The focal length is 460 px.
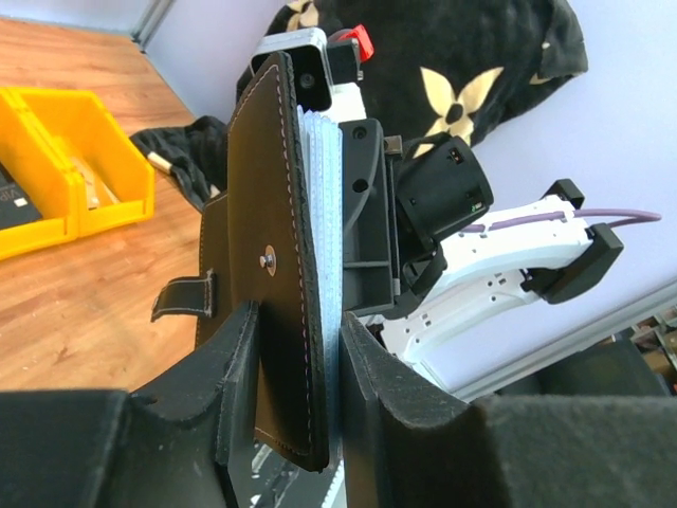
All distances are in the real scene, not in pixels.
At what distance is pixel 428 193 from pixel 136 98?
67.5cm

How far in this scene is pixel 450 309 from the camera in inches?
22.58

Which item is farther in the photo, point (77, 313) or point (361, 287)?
point (77, 313)

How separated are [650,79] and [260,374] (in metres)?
0.80

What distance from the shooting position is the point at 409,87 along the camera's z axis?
645mm

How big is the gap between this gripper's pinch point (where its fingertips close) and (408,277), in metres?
0.23

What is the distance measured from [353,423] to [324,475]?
22.43 inches

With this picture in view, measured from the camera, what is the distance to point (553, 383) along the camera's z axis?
2613mm

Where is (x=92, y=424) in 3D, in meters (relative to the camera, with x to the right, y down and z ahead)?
(-0.019, 0.013, 0.033)

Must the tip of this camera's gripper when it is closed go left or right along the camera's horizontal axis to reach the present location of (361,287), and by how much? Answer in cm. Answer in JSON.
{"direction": "right", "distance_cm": 2.2}

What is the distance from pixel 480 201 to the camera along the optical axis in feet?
1.03

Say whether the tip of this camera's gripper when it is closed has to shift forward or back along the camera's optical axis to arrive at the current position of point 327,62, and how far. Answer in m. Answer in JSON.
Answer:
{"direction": "forward", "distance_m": 0.104}

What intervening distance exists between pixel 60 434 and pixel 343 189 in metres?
0.20

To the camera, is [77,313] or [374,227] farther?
[77,313]

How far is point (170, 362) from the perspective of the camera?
0.53m

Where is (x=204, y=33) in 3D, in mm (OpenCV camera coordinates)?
(-273, -448, 910)

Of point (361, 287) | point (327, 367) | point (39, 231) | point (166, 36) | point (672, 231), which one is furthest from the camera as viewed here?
point (166, 36)

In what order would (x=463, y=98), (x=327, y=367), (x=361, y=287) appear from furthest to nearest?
(x=463, y=98) > (x=361, y=287) > (x=327, y=367)

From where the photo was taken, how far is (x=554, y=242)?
17.45 inches

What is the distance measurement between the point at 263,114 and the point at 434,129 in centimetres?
60.1

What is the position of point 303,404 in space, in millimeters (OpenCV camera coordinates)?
(-9, 37, 111)

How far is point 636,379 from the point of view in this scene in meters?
2.53

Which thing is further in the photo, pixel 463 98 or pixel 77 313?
pixel 463 98

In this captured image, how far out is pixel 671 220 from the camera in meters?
0.76

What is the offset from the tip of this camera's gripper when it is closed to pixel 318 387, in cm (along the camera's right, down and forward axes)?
(0.7, 1.2, -3.9)

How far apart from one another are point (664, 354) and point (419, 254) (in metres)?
5.74

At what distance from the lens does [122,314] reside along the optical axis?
1.698ft
